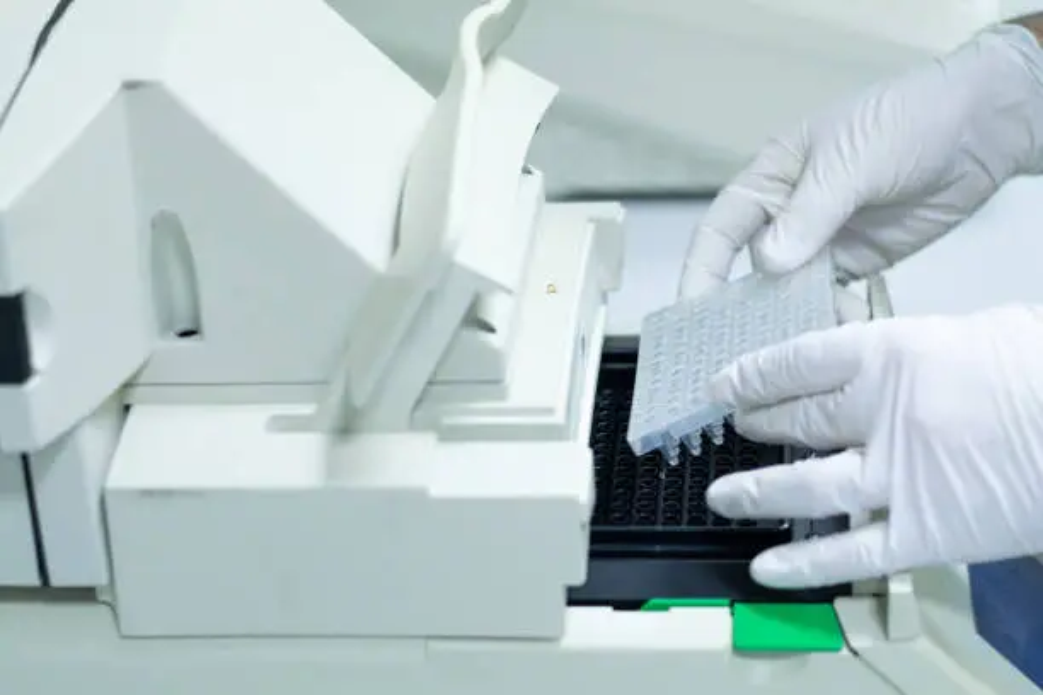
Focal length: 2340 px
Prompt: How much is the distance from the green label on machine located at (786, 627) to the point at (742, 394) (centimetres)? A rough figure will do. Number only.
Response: 10

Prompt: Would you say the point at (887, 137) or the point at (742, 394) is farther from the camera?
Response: point at (887, 137)

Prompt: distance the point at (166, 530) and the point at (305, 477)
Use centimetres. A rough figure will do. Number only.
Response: 7

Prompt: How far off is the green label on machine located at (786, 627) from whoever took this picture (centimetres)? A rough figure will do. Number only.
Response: 101

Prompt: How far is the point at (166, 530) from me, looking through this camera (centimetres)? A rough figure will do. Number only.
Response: 100

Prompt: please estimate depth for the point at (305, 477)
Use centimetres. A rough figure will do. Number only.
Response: 99

